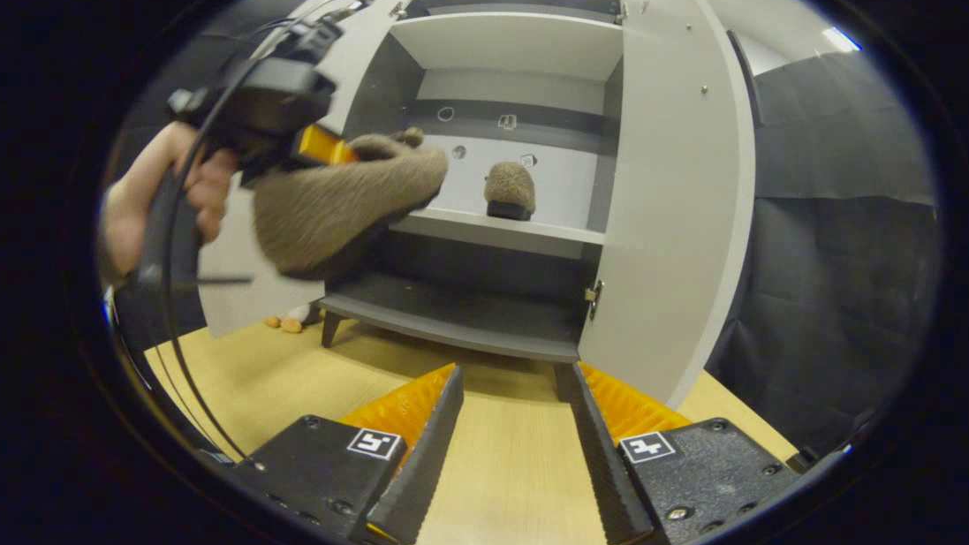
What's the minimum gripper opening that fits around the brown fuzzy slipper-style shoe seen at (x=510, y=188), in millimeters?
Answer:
Approx. 67 mm
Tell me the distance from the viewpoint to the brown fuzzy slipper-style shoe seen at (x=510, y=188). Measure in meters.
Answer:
Approx. 0.360 m
